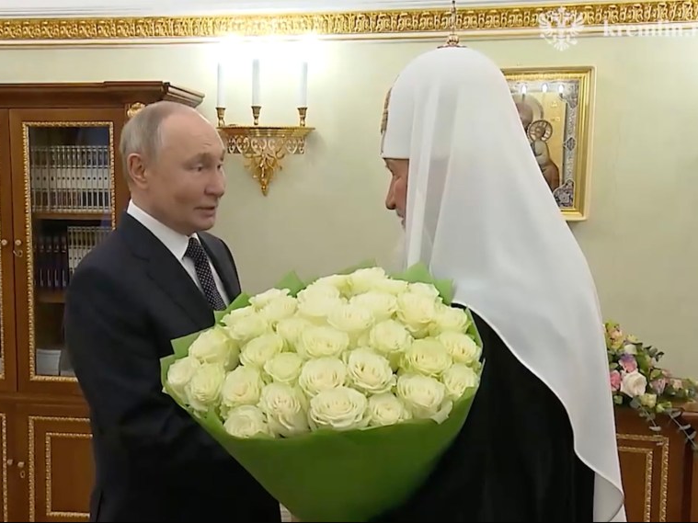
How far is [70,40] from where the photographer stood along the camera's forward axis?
10.8ft

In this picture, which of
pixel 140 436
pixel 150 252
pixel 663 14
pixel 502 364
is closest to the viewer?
pixel 502 364

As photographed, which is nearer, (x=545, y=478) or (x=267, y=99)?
(x=545, y=478)

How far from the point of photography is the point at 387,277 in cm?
108

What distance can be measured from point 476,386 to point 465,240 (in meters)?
0.30

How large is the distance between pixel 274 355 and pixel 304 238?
93.0 inches

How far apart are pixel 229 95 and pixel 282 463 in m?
2.58

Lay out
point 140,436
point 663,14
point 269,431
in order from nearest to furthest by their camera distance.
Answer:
point 269,431, point 140,436, point 663,14

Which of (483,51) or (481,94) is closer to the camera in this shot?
(481,94)

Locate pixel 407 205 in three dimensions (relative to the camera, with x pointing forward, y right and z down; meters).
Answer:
(1.25, 0.10, -0.09)

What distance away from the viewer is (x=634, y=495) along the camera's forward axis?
8.41ft

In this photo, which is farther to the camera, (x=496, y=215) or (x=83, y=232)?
(x=83, y=232)

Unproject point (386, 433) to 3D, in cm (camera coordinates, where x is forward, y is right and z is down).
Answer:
(83, 4, 19)

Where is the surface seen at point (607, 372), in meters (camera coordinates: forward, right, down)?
(1.19, 0.39, 0.17)

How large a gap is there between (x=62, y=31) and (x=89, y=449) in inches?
70.1

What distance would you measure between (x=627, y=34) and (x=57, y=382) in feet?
8.62

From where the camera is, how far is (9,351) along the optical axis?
304 centimetres

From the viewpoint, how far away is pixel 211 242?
192 cm

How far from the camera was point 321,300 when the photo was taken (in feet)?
3.15

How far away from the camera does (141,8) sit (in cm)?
321

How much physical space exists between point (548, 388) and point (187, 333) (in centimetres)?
74

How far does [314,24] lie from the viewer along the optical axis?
10.3 ft

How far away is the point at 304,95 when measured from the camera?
123 inches
